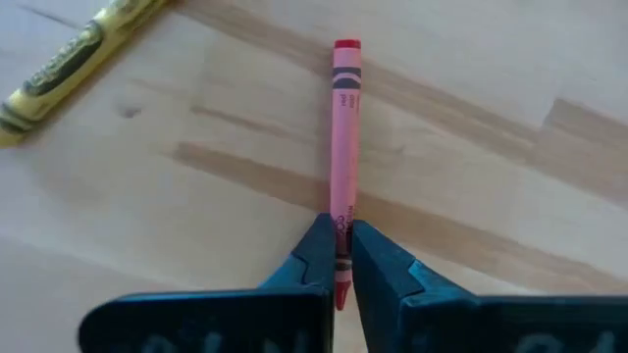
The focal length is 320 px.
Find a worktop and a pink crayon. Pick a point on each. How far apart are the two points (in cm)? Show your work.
Worktop: pixel (491, 127), depth ≈ 11.4 cm
Pink crayon: pixel (344, 147), depth ≈ 10.3 cm
Gap across the image ≈ 5.4 cm
Depth gap = 11.4 − 10.3 = 1.1 cm
Straight-line distance = √(gap across the image² + depth gap²) = √(5.4² + 1.1²) = 5.5 cm
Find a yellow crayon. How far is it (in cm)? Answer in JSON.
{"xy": [73, 54], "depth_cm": 9.0}
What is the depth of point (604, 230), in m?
0.127
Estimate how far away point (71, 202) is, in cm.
10.4
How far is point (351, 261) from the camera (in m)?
0.098
